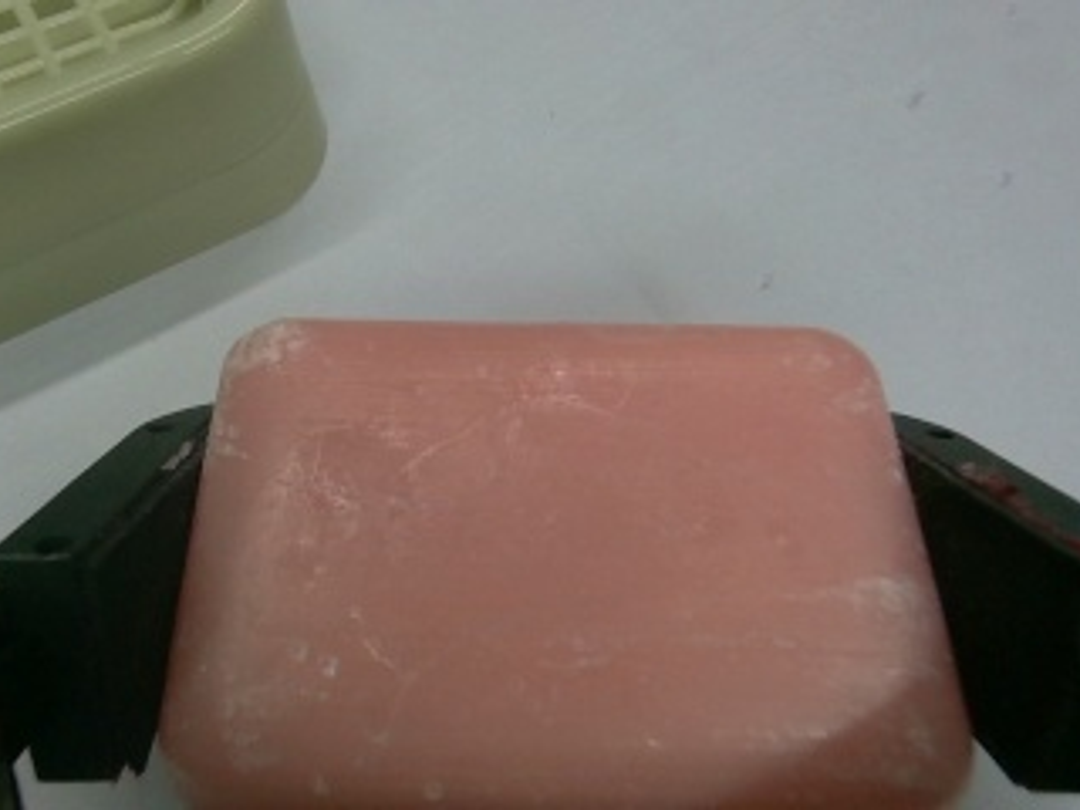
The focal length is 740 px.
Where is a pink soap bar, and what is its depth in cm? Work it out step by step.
Location: (558, 588)
Edge pixels: (191, 563), (927, 568)
Size in pixels = sqrt((927 - 191)^2 + (568 - 563)^2) = 736 px
Physical size: about 7.1 cm
Depth = focal length * physical size / size in pixels = 740 * 7.1 / 736 = 7.1 cm
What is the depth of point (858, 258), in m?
0.121
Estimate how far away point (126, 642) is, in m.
0.066
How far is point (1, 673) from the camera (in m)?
0.063
